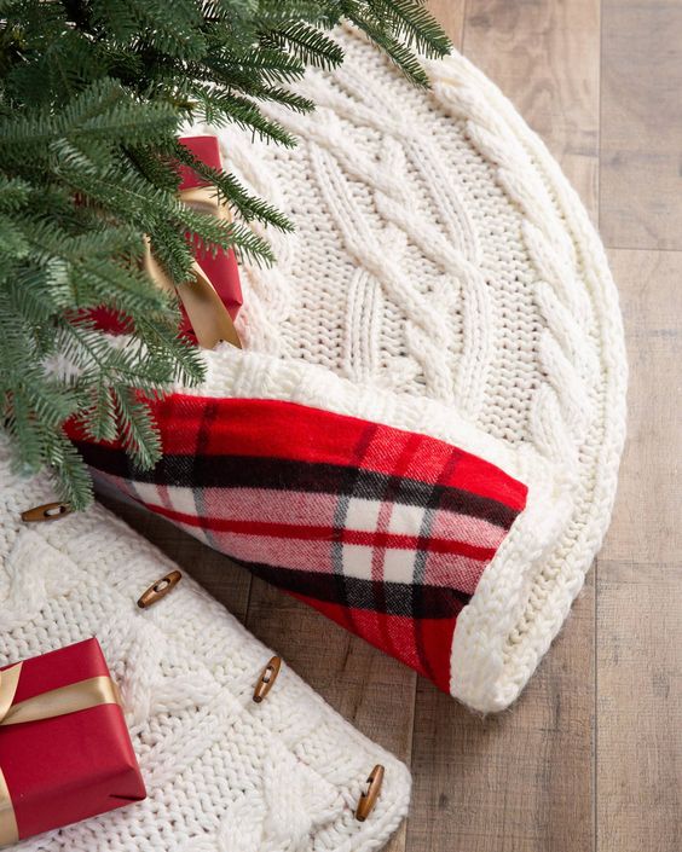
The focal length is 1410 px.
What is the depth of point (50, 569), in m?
1.287
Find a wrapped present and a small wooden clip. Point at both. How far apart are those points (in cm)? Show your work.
Wrapped present: pixel (208, 265), depth ≈ 129.3 cm
Small wooden clip: pixel (370, 793), depth ≈ 124.5 cm
Offset across the image ≈ 49.5 cm
Depth offset = 129.3 − 124.5 = 4.8 cm
Distance = √(offset across the image² + depth offset²) = √(49.5² + 4.8²) = 49.7 cm
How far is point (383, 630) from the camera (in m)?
1.285
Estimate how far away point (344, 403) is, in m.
1.283
